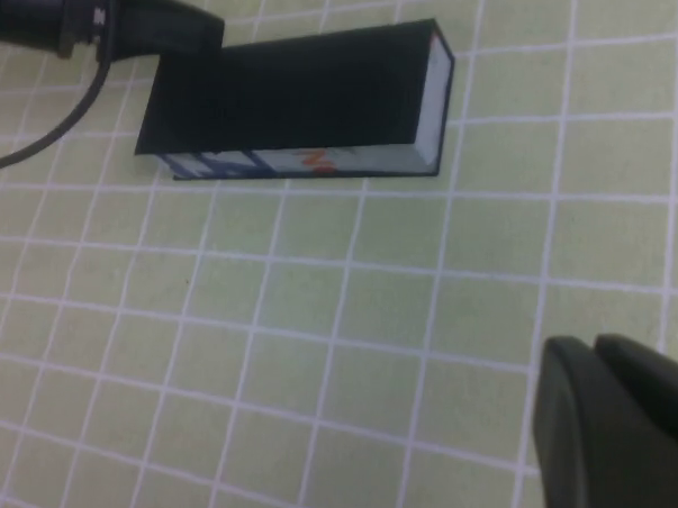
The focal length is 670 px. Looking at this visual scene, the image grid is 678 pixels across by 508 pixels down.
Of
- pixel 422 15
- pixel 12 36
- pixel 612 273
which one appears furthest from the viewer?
pixel 422 15

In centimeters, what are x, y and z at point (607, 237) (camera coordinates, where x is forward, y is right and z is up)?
(29.4, 11.5, 0.7)

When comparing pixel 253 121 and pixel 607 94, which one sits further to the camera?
pixel 253 121

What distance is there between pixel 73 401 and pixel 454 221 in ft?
0.787

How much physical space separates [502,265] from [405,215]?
2.18 inches

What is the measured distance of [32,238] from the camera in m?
0.446

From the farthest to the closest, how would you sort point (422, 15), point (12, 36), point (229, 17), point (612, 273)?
point (229, 17)
point (422, 15)
point (12, 36)
point (612, 273)

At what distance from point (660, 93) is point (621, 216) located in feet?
0.194

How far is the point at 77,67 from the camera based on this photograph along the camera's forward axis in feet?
1.585

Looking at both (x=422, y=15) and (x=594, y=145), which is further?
(x=422, y=15)

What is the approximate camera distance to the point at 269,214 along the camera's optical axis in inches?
14.67

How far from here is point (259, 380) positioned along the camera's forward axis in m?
0.342

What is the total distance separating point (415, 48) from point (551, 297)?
0.427 ft

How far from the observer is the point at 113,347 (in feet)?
1.278

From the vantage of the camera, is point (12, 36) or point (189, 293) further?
point (189, 293)

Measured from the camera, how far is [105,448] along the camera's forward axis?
1.212 ft

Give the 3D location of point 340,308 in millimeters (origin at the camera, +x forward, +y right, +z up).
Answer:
(336, 1, -27)

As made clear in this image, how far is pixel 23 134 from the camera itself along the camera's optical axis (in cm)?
48.5

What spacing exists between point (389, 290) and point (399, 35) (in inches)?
4.82

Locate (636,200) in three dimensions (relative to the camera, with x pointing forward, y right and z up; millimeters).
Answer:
(294, 127, 23)

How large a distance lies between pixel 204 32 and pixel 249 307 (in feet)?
0.530

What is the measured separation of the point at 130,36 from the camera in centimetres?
36.8

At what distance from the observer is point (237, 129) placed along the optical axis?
0.354 m
